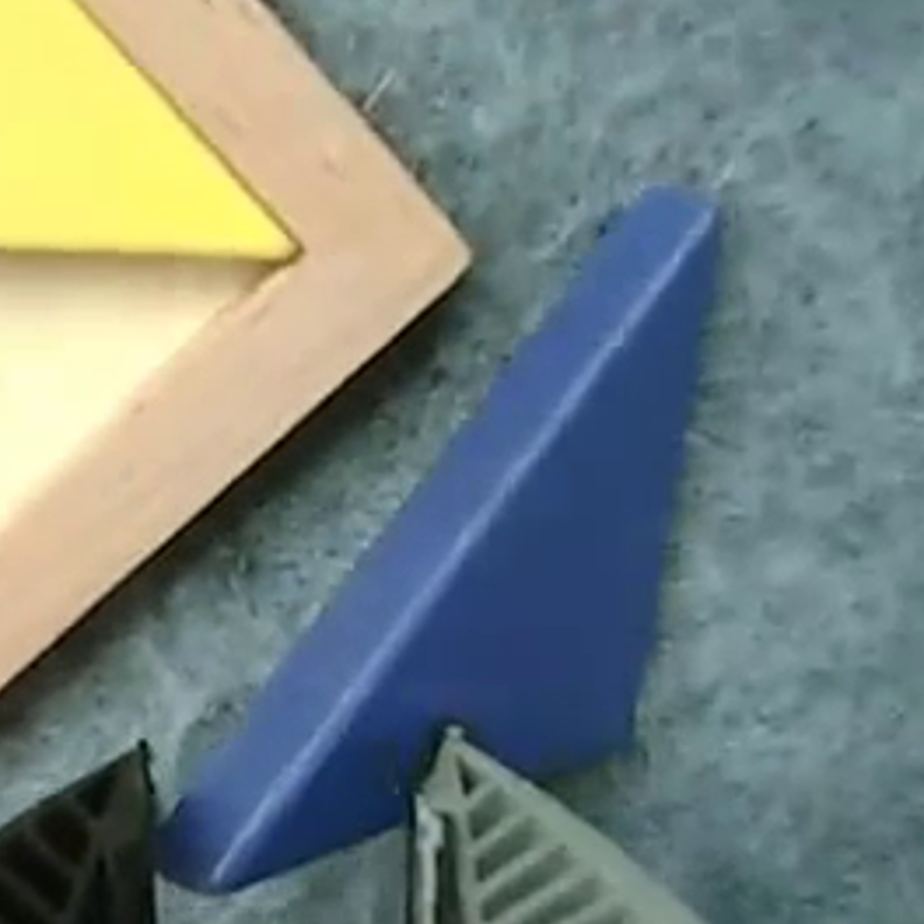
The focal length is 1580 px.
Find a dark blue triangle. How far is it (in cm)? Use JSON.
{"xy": [498, 614], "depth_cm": 12.1}
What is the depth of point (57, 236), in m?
0.115
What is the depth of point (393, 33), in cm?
11.7
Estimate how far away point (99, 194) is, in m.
0.114
